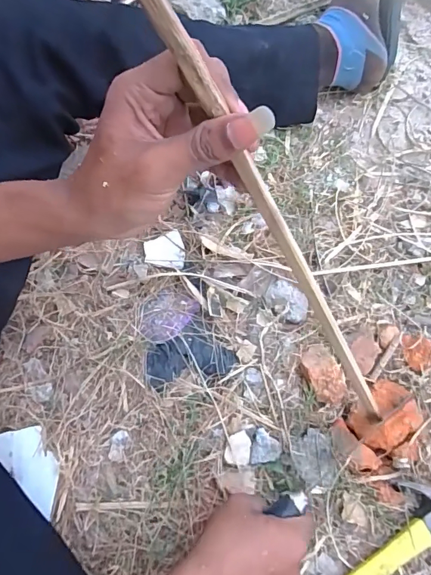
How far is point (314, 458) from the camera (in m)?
0.417
